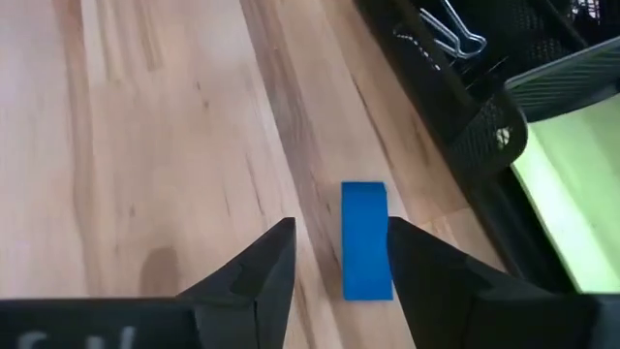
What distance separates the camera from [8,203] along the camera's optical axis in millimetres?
144

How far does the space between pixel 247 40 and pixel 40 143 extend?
4.57 inches

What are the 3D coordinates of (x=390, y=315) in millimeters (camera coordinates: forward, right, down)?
(126, 31, 56)

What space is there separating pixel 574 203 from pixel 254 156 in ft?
0.47

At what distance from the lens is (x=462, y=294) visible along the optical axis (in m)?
0.06

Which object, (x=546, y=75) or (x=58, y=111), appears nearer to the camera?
(x=546, y=75)

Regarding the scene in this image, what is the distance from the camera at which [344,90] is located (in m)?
0.16

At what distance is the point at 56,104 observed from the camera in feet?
0.53

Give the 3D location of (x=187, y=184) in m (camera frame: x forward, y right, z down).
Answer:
(0.146, -0.059, 0.004)

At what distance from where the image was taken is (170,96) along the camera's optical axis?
6.34 inches

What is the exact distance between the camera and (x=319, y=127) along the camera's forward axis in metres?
0.15

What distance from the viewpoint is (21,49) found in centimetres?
17.2

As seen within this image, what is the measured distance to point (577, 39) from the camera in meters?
0.12

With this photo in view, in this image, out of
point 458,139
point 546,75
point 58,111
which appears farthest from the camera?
point 58,111

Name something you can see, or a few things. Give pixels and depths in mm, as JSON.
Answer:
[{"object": "small blue block", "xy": [366, 240], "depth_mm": 125}]

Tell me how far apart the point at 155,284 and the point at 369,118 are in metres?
0.12

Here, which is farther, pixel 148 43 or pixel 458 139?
pixel 148 43

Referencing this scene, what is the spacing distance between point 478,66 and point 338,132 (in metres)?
0.08
